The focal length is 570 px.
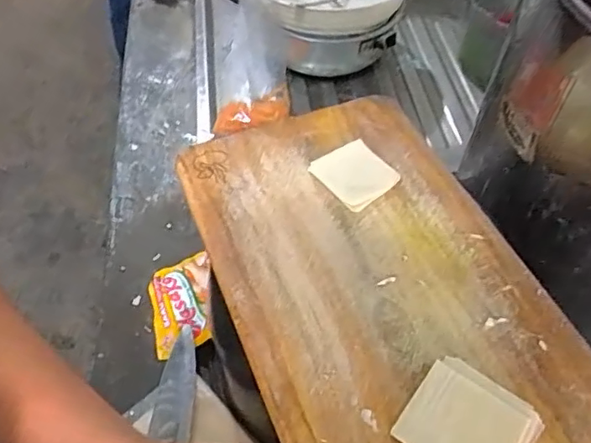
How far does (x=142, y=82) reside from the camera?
72.2 cm

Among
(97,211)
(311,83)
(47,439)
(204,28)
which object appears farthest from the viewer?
(97,211)

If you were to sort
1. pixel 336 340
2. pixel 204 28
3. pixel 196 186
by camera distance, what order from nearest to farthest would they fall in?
1. pixel 336 340
2. pixel 196 186
3. pixel 204 28

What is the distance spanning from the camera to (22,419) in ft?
0.94

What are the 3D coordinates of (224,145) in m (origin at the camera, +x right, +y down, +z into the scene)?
(-0.052, -0.056, 0.420)

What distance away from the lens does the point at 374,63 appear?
0.75 m

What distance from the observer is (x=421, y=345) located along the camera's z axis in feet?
1.06

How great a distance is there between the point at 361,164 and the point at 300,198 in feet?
0.17

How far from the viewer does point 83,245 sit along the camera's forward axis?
1664mm

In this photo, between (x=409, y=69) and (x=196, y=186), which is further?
(x=409, y=69)

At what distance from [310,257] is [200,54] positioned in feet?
1.60

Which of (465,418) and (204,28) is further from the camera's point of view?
(204,28)

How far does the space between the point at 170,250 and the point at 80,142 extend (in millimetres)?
1295

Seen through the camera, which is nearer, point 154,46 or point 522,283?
point 522,283

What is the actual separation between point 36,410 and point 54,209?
1.50 metres

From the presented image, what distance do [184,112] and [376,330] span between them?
45.0cm

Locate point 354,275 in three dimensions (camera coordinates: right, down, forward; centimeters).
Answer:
(3.7, 3.3, 35.3)

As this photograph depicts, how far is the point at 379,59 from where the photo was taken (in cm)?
74.9

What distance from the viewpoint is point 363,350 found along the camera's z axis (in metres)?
0.32

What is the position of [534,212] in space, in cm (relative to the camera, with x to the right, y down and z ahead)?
(16.8, -0.6, 40.1)

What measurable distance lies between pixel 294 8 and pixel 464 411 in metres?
0.49

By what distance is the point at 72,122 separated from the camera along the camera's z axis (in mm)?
1729

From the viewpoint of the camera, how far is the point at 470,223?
0.38 meters
